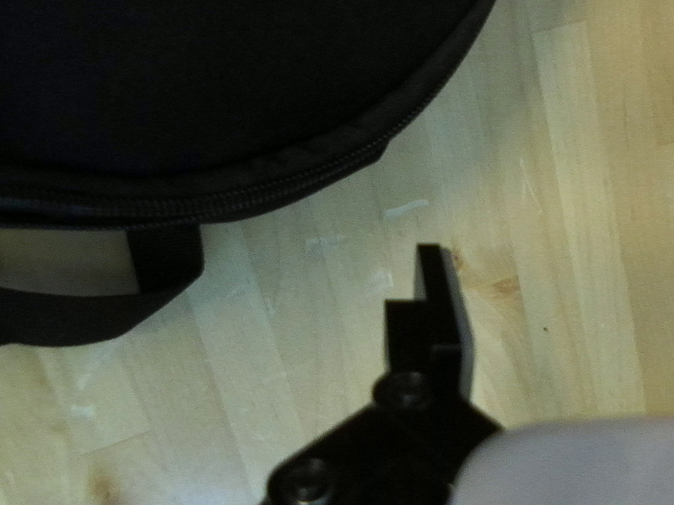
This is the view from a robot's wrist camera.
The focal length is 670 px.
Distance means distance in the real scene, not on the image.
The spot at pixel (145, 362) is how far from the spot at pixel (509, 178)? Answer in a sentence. The spot at pixel (509, 178) and the spot at pixel (145, 362) are 169 millimeters apart.
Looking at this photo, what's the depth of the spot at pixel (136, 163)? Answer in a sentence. Looking through the camera, the spot at pixel (136, 163) is about 172 millimeters away.
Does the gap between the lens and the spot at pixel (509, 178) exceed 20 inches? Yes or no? no
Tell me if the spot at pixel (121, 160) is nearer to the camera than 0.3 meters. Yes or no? yes
